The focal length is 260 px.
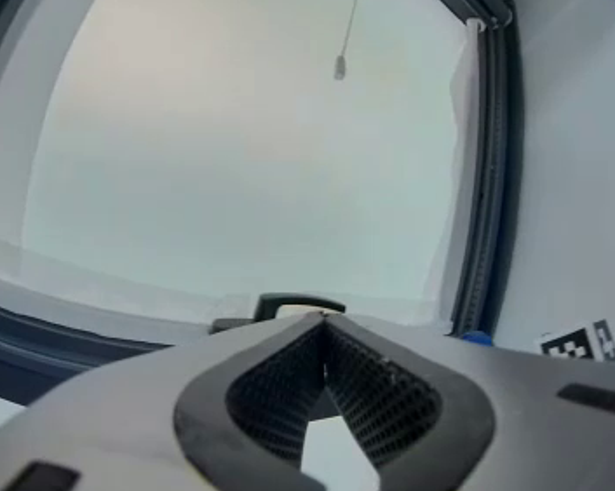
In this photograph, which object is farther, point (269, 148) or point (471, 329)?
point (471, 329)

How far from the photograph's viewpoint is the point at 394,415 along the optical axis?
0.077 metres

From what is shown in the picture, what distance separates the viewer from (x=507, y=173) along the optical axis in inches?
17.19

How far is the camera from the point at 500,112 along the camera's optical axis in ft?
1.370

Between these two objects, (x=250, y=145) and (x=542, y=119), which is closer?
(x=250, y=145)

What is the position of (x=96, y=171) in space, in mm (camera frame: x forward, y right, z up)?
(238, -231, 69)

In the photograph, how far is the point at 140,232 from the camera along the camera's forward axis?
10.74 inches

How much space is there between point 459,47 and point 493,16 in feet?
0.438

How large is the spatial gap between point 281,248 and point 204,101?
0.677 feet

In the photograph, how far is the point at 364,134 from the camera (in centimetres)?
36.6

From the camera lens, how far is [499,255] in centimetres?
45.3

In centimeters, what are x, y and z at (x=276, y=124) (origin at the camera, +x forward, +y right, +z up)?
(30.8, -4.2, 15.2)

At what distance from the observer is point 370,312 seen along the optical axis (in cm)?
43.6

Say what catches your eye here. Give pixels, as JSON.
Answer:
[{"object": "pull cord", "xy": [340, 61]}]

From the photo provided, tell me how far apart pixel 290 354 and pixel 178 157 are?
26.5 cm

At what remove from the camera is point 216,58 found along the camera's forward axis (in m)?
0.258

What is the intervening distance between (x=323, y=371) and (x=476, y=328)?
1.613ft

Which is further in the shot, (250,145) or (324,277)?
(324,277)
